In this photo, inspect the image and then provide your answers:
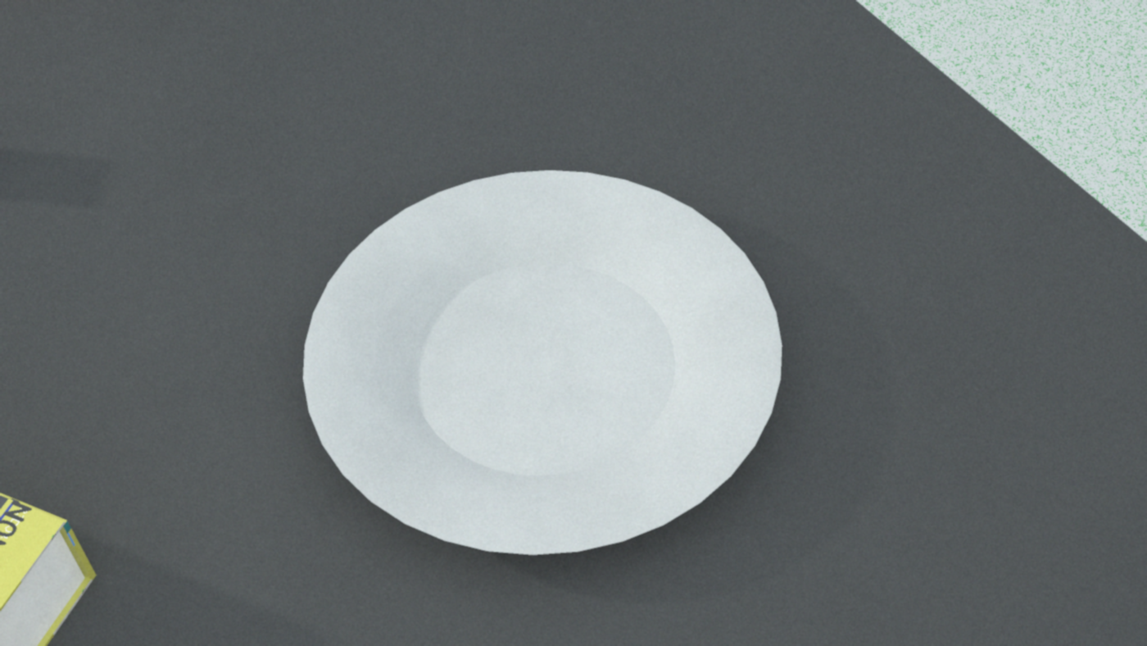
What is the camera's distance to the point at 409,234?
21.60 inches

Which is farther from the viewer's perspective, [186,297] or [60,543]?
[186,297]

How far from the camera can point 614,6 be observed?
24.98 inches

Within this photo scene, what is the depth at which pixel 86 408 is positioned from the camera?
52.4 cm

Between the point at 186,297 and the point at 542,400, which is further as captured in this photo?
the point at 186,297

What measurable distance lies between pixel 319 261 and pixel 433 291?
1.80 inches

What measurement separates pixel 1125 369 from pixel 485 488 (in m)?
0.21

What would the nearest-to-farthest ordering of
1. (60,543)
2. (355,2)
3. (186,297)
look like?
1. (60,543)
2. (186,297)
3. (355,2)

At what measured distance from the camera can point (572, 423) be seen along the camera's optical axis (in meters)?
0.51

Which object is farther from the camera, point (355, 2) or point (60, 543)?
point (355, 2)

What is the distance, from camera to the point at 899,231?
0.56 metres

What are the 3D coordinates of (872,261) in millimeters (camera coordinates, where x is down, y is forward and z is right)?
(-21, 552, 101)

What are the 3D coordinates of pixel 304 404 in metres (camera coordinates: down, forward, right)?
(0.026, 0.523, -0.086)

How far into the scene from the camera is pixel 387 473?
491mm

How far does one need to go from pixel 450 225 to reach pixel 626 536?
0.14 m

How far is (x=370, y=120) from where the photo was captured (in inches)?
23.64

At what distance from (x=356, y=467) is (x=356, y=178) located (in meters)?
0.13

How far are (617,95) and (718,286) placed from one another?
0.11m

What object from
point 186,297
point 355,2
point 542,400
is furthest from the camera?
point 355,2

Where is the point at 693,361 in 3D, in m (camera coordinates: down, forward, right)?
(0.012, 0.520, 0.038)

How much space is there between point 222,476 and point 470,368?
3.33 inches

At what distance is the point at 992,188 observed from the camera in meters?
0.57

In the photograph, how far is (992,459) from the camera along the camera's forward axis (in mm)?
502
